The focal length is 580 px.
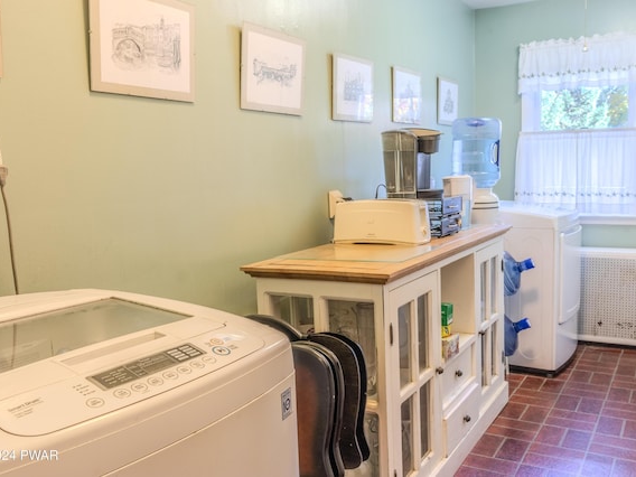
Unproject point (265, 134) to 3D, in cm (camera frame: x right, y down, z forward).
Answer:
(-20, -39, 217)

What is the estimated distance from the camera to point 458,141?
13.0 feet

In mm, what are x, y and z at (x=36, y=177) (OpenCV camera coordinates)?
(-686, -149, 1426)

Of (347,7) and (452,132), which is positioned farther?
(452,132)

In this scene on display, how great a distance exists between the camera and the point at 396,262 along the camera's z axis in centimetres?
187

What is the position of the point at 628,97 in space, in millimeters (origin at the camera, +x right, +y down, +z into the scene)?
(2120, -959, 3877)

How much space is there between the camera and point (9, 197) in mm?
1376

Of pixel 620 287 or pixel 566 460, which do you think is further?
pixel 620 287

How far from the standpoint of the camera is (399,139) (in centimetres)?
266

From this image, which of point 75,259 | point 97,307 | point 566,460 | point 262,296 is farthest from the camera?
point 566,460

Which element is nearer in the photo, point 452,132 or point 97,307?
point 97,307

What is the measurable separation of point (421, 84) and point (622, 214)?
5.73 ft

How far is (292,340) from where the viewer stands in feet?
5.46

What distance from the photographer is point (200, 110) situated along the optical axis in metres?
1.88

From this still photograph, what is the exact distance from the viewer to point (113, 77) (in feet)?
5.22

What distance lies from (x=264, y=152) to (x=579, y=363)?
270 centimetres

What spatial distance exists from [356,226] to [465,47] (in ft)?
8.12

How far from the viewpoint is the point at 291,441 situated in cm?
102

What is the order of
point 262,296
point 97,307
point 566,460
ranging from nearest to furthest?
1. point 97,307
2. point 262,296
3. point 566,460

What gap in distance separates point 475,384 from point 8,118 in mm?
2191

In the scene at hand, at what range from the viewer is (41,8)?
1.43m

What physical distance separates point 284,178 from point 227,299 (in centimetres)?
55

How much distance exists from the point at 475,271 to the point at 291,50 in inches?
49.0
